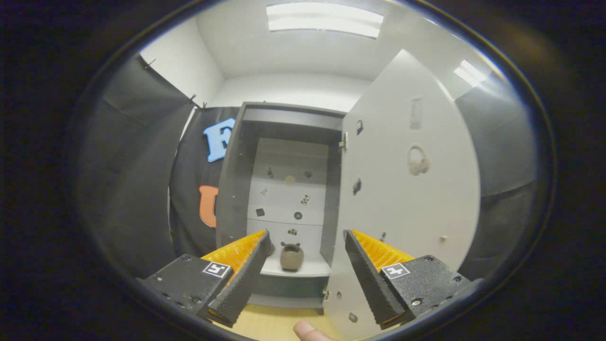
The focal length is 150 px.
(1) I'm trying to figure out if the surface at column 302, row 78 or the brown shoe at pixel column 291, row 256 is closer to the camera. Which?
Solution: The brown shoe at pixel column 291, row 256
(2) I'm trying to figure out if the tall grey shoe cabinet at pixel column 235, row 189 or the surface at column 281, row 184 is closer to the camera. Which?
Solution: The tall grey shoe cabinet at pixel column 235, row 189
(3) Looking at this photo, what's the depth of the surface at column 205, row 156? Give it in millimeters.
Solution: 839 millimeters
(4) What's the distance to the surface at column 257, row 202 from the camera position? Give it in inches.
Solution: 26.1 inches
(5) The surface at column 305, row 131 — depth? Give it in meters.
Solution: 0.563 meters
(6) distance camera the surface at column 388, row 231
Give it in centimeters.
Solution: 20.1 centimeters
